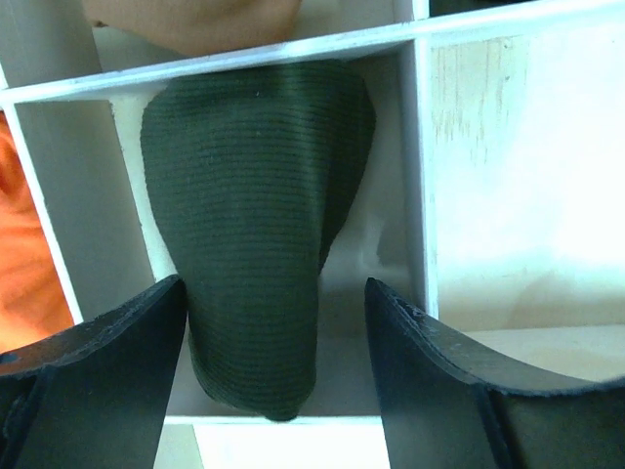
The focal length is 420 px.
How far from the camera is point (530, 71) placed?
0.14 metres

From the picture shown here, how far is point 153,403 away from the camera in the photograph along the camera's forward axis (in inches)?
4.40

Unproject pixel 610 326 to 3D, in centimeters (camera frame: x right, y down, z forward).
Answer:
(11.1, 3.4, 16.1)

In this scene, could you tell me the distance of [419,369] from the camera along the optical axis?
8.7 centimetres

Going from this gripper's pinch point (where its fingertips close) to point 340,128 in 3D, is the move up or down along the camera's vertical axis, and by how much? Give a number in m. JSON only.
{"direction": "up", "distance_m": 0.048}

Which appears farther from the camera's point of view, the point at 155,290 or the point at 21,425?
the point at 155,290

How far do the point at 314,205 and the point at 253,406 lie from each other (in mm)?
62

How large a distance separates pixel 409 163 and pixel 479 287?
0.06 meters

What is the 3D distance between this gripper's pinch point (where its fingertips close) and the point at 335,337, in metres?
0.04

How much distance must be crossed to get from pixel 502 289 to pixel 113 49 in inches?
6.64

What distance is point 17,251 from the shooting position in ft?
0.45

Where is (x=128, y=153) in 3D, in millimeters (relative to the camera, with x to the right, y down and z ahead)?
(-71, -31, 159)

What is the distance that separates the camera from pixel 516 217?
6.03 inches

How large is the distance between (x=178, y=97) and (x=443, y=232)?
4.10 inches

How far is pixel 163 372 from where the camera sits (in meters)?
0.12

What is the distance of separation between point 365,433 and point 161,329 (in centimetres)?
12.2

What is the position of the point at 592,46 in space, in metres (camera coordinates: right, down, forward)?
(0.087, -0.058, 0.134)

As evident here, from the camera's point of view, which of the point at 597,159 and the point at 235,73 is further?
the point at 597,159

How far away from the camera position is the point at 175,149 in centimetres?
10.8

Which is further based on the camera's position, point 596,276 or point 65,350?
point 596,276

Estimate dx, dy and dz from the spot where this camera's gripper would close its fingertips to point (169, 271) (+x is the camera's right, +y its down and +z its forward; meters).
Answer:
(-0.047, -0.003, 0.025)

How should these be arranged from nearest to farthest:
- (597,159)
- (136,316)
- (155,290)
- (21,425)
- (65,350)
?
(21,425) < (65,350) < (136,316) < (155,290) < (597,159)

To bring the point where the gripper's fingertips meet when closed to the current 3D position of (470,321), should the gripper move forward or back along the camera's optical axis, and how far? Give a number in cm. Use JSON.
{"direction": "forward", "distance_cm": 2.1}

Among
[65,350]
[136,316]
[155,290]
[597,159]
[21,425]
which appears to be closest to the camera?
[21,425]

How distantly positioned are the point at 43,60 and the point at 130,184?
53mm

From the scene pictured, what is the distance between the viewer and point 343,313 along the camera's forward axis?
17.2 centimetres

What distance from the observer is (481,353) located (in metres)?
0.09
